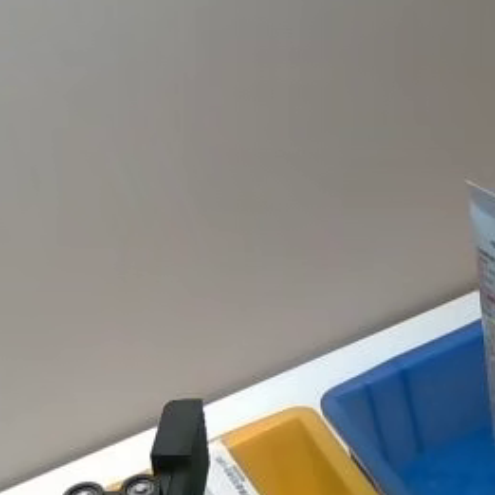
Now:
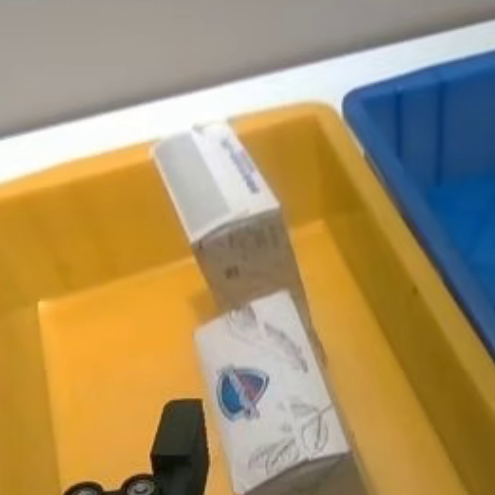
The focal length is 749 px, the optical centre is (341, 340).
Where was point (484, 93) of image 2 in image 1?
[440, 373]
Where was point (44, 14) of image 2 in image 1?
[69, 369]
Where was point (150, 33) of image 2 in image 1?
[158, 368]
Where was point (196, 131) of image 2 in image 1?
hidden
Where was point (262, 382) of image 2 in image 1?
out of view
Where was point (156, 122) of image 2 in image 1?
hidden
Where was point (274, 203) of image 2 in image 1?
out of view
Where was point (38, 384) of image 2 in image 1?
out of view
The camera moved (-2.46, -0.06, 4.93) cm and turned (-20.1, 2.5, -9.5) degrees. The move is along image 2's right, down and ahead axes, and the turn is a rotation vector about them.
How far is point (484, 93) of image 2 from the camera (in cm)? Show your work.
Match in image 1: (440, 373)
Lens distortion: small
With the camera's turn undone = (440, 373) rotated by (20.1, -2.5, 9.5) degrees = (426, 119)
Parallax in x = 426 - 484 = -58 px
Pixels from centre = 426 - 341 = 85 px
Depth = (focal length * move right - pixels from centre * move ahead) / parallax = (749 * (-2.46) - 85 * 4.93) / (-58) = (-1842.54 - 419.05) / (-58) = -2261.59 / (-58) = 39.0 cm
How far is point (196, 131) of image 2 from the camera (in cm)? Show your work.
Match in image 1: hidden, so can't triangulate
Depth by eye: about 29.8 cm
